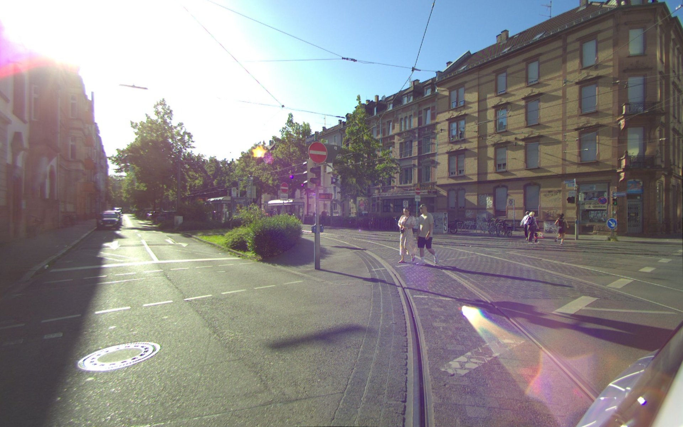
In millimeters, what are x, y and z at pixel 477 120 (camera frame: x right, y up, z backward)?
(15186, 9189, -38113)

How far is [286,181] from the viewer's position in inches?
811

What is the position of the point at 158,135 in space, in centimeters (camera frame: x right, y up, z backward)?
(-2407, 954, -4757)

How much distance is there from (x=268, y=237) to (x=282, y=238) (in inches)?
29.3

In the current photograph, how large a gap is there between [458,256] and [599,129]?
81.2 ft

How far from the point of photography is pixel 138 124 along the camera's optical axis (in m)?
48.3

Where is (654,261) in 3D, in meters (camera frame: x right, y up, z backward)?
(9.60, -1.51, -10.66)

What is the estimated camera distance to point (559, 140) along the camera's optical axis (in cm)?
3036

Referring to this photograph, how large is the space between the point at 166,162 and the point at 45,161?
26.4 metres

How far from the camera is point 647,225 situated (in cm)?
2625

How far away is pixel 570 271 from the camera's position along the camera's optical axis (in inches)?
347

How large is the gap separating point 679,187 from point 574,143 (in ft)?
32.3

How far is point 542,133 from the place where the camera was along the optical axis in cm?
3153

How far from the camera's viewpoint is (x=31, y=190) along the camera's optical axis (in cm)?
2038

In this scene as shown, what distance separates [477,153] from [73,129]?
3963 centimetres

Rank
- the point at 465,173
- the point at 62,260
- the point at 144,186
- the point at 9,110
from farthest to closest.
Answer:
the point at 144,186
the point at 465,173
the point at 9,110
the point at 62,260

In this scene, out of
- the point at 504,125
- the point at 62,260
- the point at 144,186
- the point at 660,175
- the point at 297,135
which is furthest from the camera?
the point at 144,186

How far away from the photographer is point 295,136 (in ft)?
156

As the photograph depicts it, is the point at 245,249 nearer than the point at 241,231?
Yes

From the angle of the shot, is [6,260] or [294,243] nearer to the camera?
[6,260]

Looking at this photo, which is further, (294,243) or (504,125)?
(504,125)

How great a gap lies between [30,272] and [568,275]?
12.9 m

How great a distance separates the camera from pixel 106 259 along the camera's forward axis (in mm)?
10829
